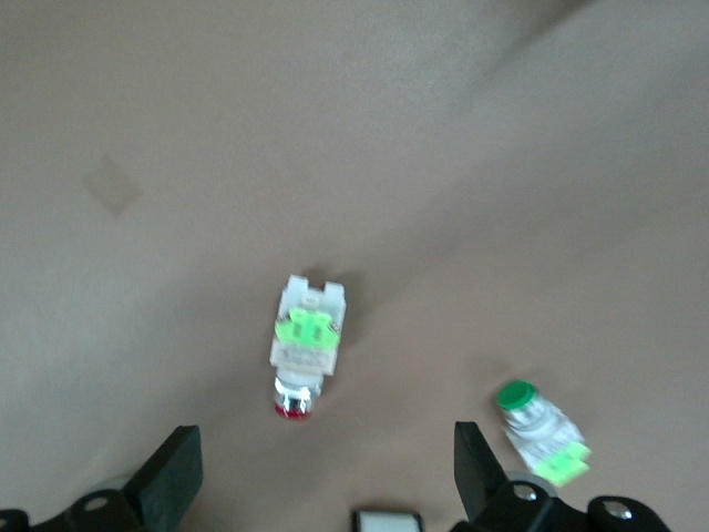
<question>Let me know the depth of the red button near 301,345. Roughly is fine. Reply in plain English.</question>
<answer>Roughly 25 cm from the viewpoint.</answer>
<question>At what distance from the camera does the spot at 530,261 appear? Roughly is fine. Reply in plain English.</question>
<answer>Roughly 27 cm from the viewpoint.</answer>
<question>How far apart, point to point, are the red button near 301,345 and the spot at 666,104? Roughly is fine. Reply in plain English.</question>
<answer>Straight line: 26 cm.</answer>
<question>Let me know whether the spot at 31,245 is farther from the camera than 20 cm. (Y/N)</question>
<answer>Y.</answer>
<question>Work out how far the spot at 666,104 is from the camera's viewpoint. Roughly is fine. Reply in plain English.</question>
<answer>Somewhere near 26 cm.</answer>
<question>How far does the camera sit from the spot at 239,334? Roughly is fine. Reply in plain English.</question>
<answer>I'd estimate 27 cm.</answer>
<question>Please tell me the depth of the spot at 197,361 as seen from the camera. Roughly is fine. Reply in plain English.</question>
<answer>The spot at 197,361 sits about 27 cm away.</answer>
